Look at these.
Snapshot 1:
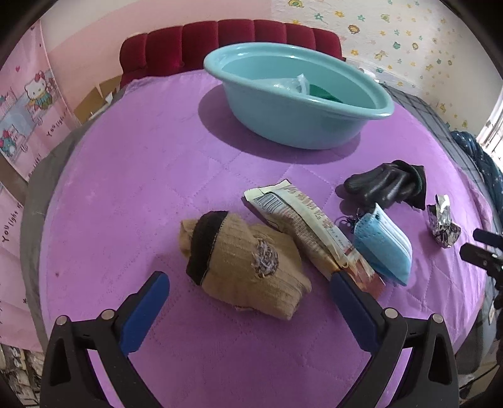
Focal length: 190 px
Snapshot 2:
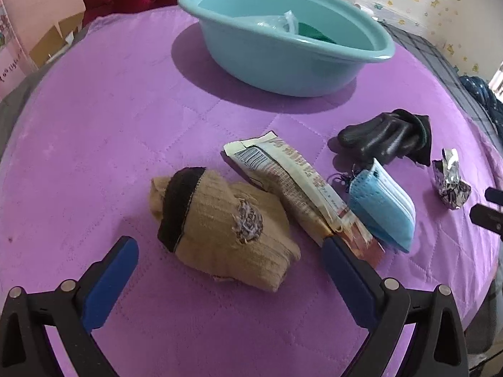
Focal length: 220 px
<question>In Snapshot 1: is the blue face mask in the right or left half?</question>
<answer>Right.</answer>
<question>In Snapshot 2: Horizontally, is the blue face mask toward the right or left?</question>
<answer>Right.</answer>
